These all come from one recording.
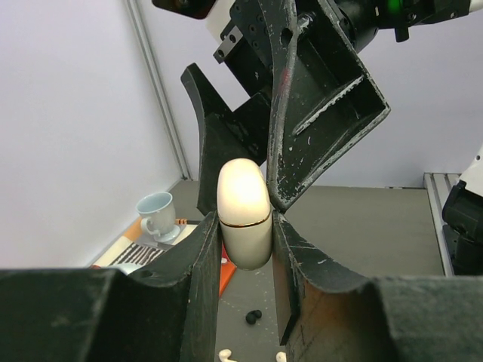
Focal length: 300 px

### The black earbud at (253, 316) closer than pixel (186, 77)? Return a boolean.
false

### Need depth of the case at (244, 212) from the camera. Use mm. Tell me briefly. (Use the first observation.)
Estimated at 115 millimetres.

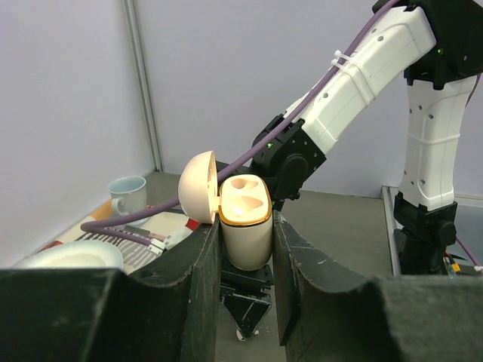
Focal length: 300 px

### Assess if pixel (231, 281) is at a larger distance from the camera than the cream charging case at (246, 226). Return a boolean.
true

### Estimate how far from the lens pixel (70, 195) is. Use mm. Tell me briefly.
Roughly 725 millimetres.

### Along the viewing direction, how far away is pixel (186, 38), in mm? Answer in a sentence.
It's about 817 millimetres away.

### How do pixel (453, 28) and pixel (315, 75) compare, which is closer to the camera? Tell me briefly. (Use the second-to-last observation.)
Pixel (315, 75), it seems.

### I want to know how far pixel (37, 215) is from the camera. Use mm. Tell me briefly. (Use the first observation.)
Approximately 600 millimetres.

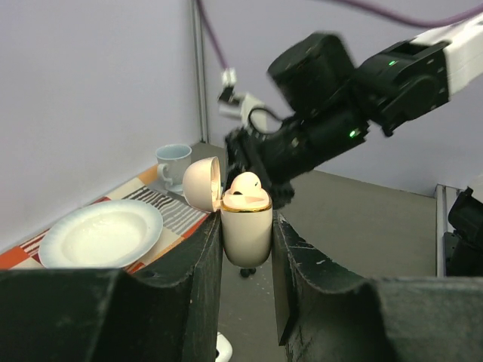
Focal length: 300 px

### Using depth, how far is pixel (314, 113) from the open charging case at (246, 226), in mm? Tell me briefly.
About 200 millimetres apart.

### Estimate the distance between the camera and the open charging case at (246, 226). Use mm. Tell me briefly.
Maybe 117 millimetres.

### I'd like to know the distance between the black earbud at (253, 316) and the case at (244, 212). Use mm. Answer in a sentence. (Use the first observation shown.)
It comes to 412 millimetres.

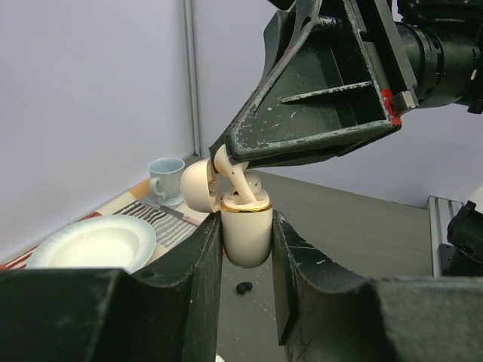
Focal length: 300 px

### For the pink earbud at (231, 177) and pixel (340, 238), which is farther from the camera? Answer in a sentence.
Pixel (340, 238) sits farther back.

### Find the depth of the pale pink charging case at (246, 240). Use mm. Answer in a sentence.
The camera is 119 millimetres from the pale pink charging case at (246, 240).

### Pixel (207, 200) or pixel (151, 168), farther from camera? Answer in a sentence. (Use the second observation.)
It's pixel (151, 168).

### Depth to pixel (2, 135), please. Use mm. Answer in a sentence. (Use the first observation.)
It's about 538 millimetres away.

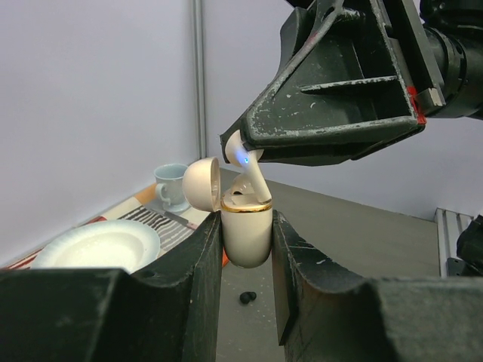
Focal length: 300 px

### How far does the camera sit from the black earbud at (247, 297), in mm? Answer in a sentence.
The depth is 473 millimetres.

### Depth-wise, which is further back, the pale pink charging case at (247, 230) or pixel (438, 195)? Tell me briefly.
Farther: pixel (438, 195)

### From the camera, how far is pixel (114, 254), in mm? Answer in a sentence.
I'd say 544 millimetres.

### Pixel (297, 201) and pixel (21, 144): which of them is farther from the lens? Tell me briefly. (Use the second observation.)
Looks like pixel (297, 201).

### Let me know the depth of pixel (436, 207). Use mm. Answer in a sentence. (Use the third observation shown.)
Pixel (436, 207) sits about 671 millimetres away.

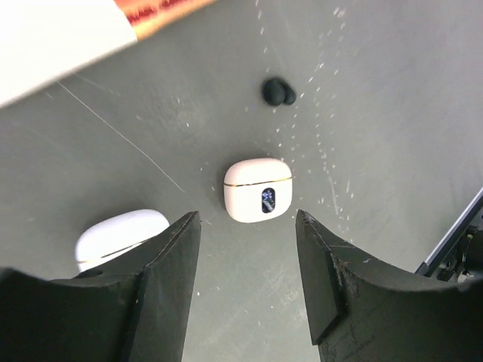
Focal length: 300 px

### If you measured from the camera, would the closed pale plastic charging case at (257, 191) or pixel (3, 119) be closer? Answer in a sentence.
The closer one is pixel (3, 119).

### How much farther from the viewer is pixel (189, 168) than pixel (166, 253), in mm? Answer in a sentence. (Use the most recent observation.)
It's 109 millimetres farther away.

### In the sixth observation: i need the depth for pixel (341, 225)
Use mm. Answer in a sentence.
I'd say 285 millimetres.

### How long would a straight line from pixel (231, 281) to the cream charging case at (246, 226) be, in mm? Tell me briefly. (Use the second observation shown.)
Close to 280 millimetres.

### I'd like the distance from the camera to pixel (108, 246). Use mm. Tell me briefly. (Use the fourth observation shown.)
Maybe 555 millimetres.

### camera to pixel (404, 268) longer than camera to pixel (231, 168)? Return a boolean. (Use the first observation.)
true

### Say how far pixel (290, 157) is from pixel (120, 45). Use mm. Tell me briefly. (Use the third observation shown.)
Straight line: 589 millimetres.

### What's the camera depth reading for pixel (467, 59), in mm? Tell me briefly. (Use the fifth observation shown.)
181 millimetres.

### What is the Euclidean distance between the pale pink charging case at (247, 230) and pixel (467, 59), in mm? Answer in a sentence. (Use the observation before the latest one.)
They're about 178 millimetres apart.

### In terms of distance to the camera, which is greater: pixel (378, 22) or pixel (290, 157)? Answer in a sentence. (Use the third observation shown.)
It would be pixel (378, 22).

